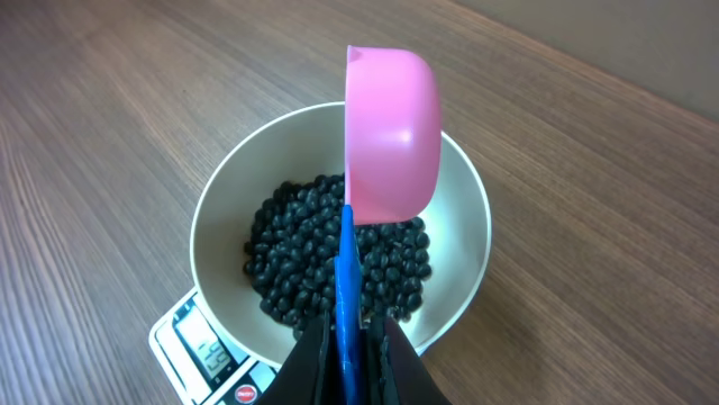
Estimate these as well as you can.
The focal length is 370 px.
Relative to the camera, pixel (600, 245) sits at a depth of 28.0 cm.
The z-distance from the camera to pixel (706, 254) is 26.9 cm.
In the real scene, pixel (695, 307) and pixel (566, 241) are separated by 9.0 cm, point to point.
